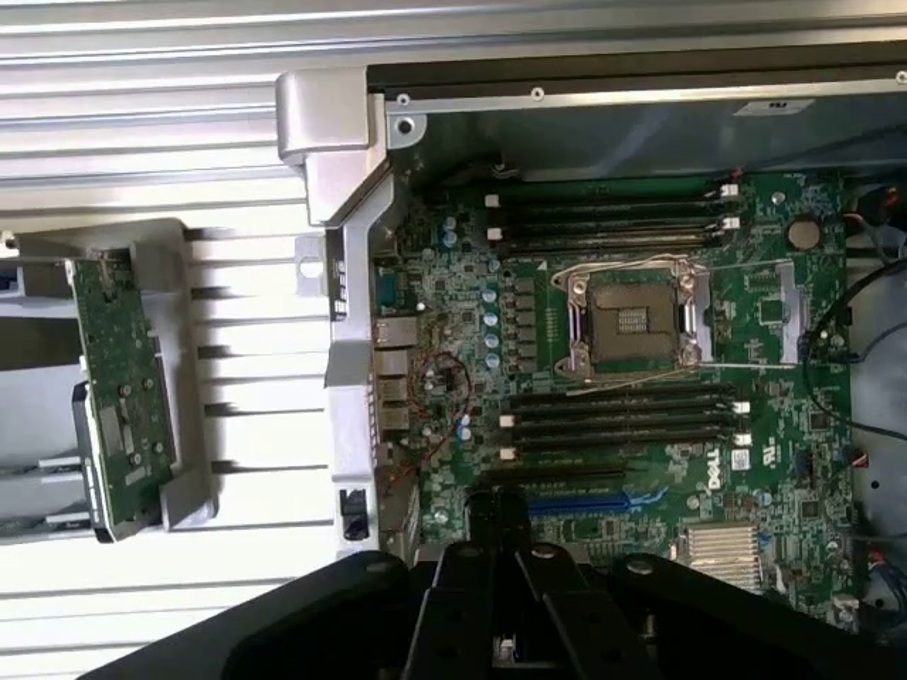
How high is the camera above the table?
37.0 cm
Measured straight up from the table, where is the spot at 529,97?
16.0 cm
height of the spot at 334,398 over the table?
16.3 cm
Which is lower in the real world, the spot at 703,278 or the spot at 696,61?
The spot at 703,278
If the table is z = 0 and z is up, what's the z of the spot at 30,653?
0.0 cm
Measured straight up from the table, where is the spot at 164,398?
2.4 cm
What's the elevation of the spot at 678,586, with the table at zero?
27.5 cm
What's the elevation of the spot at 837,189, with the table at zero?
0.0 cm
